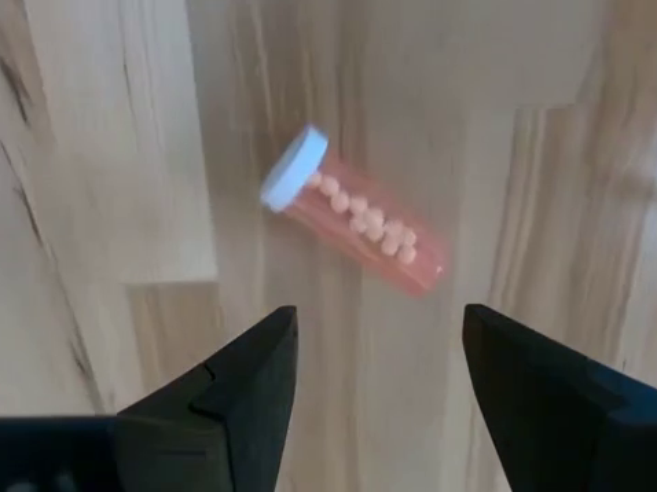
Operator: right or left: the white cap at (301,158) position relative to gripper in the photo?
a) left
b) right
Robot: a)
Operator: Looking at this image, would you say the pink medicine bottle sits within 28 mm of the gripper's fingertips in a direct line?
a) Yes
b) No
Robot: b)
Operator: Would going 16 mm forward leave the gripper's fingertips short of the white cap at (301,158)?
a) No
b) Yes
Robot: b)
